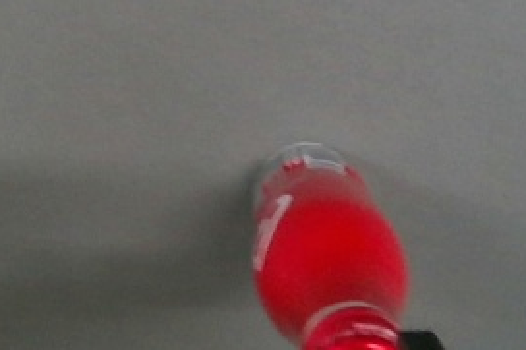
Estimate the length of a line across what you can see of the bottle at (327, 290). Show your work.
Physical size ≈ 5.1 cm
Edges: (260, 290), (407, 290)
Size in the image = 407 − 260 = 147 px
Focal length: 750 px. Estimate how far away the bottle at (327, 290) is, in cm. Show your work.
Distance = focal length × physical size / size in the image = 750 × 5.1 / 147 = 26.0 cm
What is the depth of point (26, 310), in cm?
37.1
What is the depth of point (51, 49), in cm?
35.7
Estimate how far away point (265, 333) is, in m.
0.371
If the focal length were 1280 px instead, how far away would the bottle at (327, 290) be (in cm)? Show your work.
Distance = focal length × physical size / size in the image = 1280 × 5.1 / 147 = 44.4 cm
